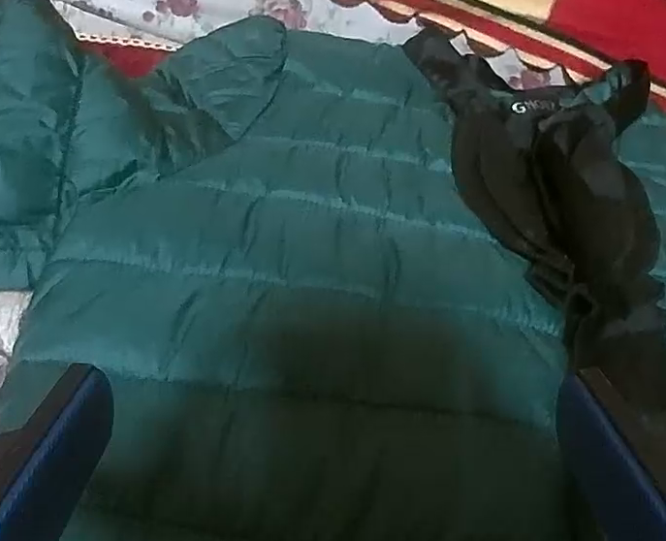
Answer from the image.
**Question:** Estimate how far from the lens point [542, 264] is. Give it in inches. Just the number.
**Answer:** 9.7

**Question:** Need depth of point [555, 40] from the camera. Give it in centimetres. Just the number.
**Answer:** 38.1

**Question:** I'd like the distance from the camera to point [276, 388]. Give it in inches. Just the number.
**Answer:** 7.6

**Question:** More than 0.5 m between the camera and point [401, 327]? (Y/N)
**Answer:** N

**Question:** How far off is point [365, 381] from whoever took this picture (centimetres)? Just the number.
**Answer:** 19.8

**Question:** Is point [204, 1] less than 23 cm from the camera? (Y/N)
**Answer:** N

